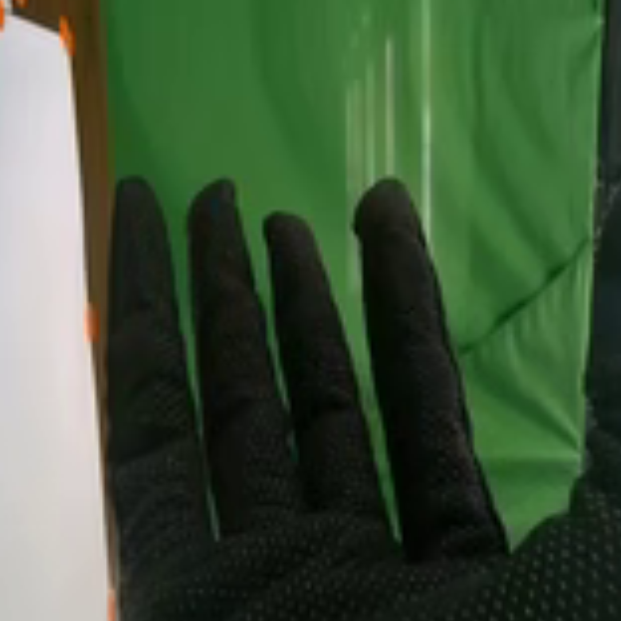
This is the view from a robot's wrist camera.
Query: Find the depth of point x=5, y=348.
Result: 297mm or so.
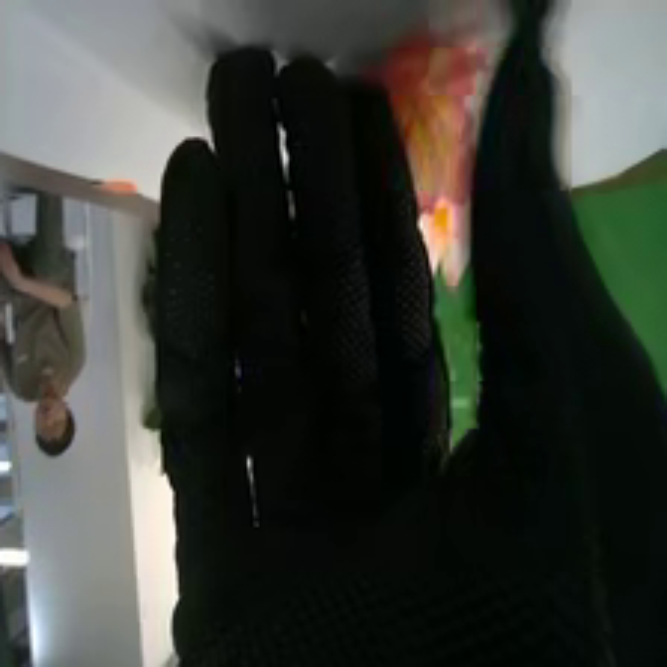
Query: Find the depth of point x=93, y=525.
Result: 2510mm or so.
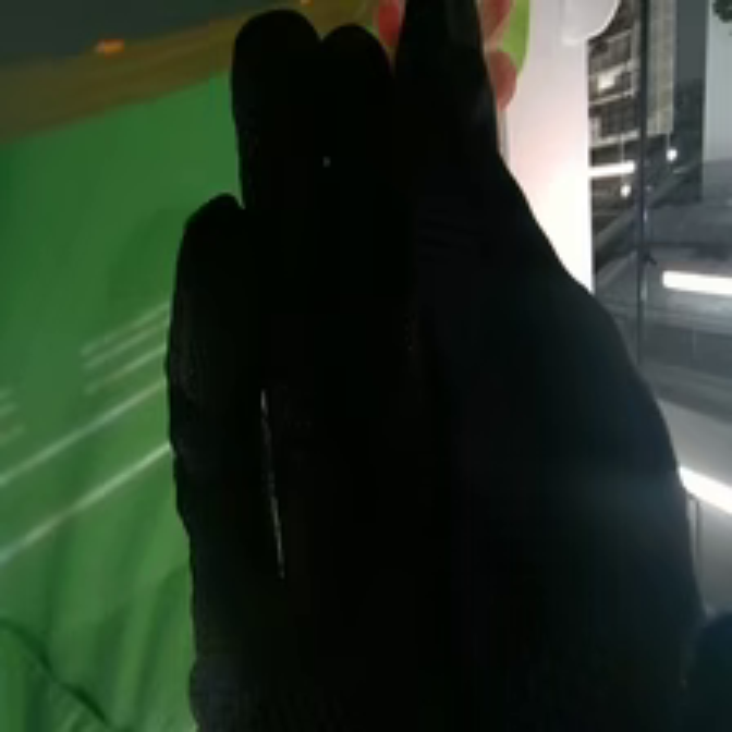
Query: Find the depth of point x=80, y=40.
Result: 238mm or so.
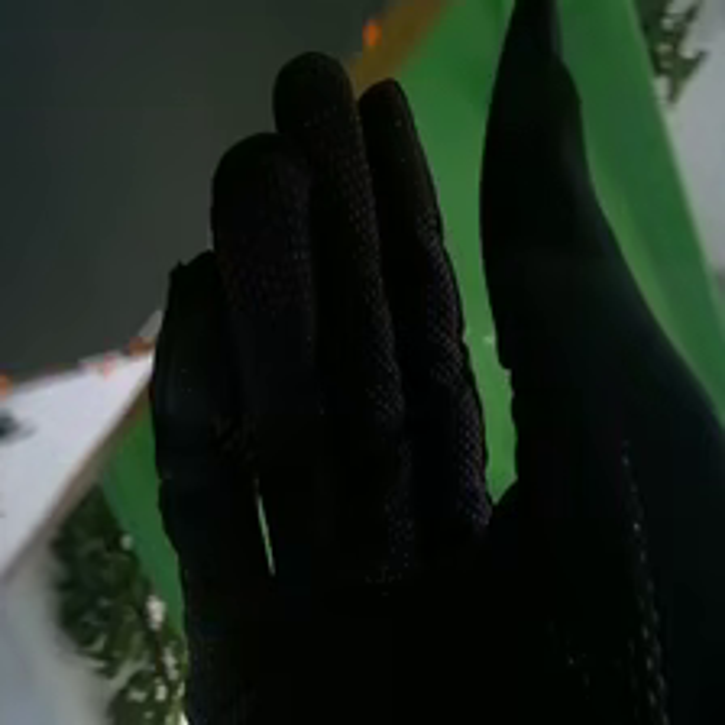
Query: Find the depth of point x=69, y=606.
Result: 2451mm or so.
